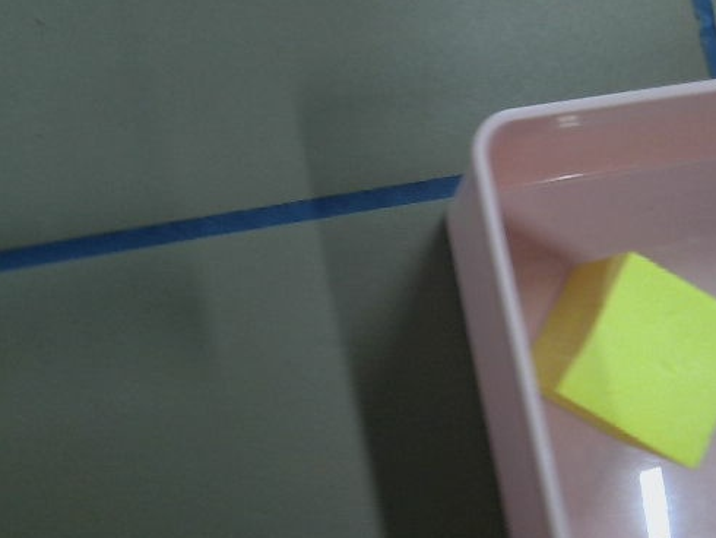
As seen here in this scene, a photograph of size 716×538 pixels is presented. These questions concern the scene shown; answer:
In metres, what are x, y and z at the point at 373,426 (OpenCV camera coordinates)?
(0.007, 0.074, 0.320)

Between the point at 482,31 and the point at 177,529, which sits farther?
the point at 482,31

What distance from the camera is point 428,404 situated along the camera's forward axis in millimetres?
322

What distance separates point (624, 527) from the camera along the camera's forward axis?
0.320 m

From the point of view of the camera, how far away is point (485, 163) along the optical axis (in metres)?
0.228

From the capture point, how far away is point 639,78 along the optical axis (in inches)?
13.50

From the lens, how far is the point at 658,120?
0.849 ft

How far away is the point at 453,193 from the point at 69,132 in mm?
188

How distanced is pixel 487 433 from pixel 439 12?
205mm

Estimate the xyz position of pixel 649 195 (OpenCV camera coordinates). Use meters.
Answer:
(0.140, -0.035, 0.335)

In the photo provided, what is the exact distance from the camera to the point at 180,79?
32.9 cm

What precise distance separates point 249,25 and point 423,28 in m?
0.085

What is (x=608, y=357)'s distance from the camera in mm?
266

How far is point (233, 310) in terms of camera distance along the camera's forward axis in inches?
12.64

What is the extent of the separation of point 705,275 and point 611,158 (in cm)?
7.9

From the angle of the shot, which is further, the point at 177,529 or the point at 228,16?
the point at 228,16

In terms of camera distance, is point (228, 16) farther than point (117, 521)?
Yes

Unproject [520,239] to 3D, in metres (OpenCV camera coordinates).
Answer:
(0.077, -0.014, 0.329)

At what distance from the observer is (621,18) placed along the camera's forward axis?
1.133 ft

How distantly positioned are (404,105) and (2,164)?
196 mm

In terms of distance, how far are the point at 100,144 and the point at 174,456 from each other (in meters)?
0.154
